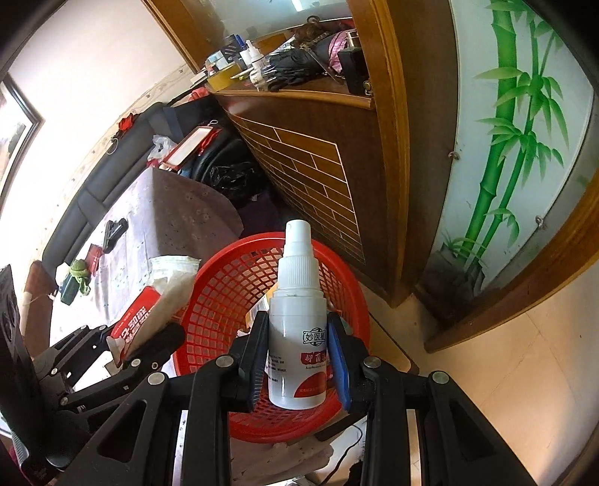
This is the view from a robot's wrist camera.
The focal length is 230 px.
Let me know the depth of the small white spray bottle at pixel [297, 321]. 3.9 inches
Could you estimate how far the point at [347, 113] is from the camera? 10.6 inches
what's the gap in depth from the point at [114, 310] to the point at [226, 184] 23.7 inches
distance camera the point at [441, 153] 11.0 inches
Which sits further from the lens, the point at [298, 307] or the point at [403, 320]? the point at [403, 320]
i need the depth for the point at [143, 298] 5.5 inches
